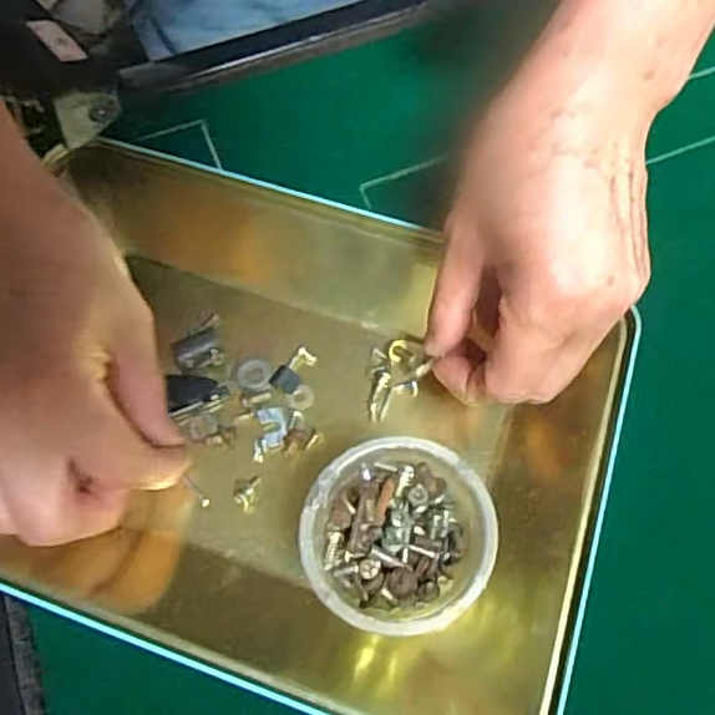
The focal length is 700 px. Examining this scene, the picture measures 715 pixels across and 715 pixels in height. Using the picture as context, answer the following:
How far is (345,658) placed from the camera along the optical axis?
11.55 inches

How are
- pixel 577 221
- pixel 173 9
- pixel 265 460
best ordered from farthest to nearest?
1. pixel 173 9
2. pixel 265 460
3. pixel 577 221

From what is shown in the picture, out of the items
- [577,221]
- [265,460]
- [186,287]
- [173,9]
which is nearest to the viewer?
[577,221]

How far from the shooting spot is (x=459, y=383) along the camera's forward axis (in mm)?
287

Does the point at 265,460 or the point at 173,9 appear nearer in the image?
the point at 265,460

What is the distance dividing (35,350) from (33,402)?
18 mm

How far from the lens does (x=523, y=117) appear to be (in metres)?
0.249

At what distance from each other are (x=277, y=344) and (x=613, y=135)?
17.8 cm

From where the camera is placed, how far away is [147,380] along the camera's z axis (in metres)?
0.287

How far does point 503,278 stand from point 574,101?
66 mm

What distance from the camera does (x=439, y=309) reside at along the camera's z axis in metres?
0.290

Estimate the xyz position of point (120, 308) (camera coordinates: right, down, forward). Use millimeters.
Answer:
(-93, -19, 273)

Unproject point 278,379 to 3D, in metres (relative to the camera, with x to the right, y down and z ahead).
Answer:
(-0.038, 0.010, 0.333)

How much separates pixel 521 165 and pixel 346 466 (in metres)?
0.123

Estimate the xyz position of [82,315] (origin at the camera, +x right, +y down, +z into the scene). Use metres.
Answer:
(-0.100, -0.015, 0.253)

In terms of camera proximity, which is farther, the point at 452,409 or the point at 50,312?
the point at 452,409

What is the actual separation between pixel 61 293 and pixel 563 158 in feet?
0.601

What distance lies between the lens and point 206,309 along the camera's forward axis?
0.350 m

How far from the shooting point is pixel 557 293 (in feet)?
0.774

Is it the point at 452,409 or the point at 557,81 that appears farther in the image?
the point at 452,409

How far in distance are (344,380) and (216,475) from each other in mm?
75

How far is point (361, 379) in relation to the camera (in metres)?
0.337

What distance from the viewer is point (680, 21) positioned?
24.4 centimetres
